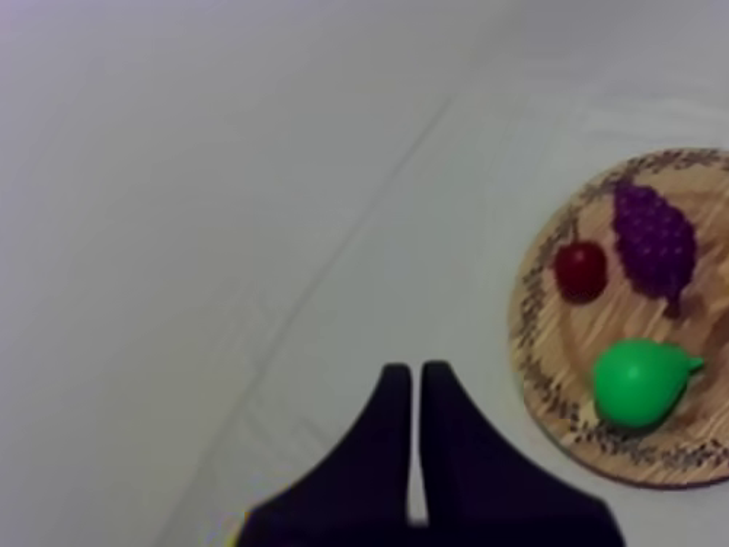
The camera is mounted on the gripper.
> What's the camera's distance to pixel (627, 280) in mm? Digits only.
490
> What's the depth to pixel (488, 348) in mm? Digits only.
564
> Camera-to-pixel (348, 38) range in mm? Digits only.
704
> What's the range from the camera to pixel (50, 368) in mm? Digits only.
585
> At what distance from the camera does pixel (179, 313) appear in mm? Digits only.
669
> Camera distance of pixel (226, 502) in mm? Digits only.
674
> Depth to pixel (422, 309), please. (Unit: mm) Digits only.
646
